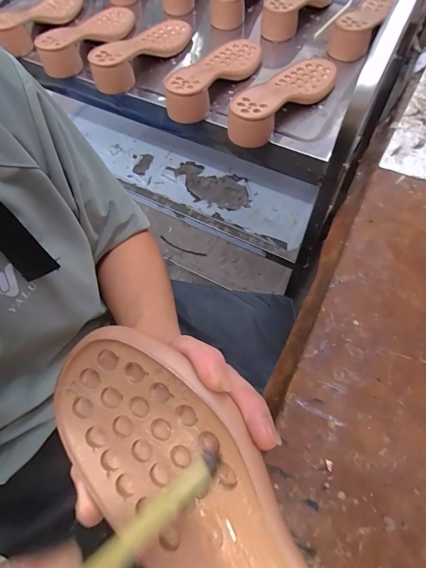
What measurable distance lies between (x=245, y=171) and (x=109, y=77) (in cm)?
39.0

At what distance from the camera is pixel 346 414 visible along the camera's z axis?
35.2 cm

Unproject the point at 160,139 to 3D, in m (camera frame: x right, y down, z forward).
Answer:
(-0.147, -0.408, 0.935)

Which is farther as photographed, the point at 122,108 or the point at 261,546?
the point at 122,108

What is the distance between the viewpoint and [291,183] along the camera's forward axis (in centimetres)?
80.5

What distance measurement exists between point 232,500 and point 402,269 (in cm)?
37.9

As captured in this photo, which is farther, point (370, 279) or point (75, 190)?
point (370, 279)

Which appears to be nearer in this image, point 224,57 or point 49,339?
point 49,339

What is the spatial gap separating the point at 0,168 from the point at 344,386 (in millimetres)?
374

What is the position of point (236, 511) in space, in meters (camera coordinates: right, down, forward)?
(0.011, 0.106, 0.155)

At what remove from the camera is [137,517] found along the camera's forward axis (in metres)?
0.173

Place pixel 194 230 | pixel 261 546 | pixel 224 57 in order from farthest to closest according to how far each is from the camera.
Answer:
1. pixel 194 230
2. pixel 224 57
3. pixel 261 546

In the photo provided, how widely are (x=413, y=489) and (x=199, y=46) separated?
90.9 cm

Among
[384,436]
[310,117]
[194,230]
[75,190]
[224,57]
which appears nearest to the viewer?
[75,190]

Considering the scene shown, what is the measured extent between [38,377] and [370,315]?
367 mm

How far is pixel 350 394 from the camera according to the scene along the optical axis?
14.24 inches

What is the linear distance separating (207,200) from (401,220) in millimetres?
459

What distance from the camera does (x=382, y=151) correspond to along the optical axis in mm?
541

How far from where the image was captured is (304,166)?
1.666ft

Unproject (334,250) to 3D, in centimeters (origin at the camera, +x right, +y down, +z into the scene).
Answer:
(19.2, -5.3, 52.4)

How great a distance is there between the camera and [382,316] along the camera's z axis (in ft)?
1.311

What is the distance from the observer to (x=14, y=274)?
24.7 cm

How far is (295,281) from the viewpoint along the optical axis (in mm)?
745
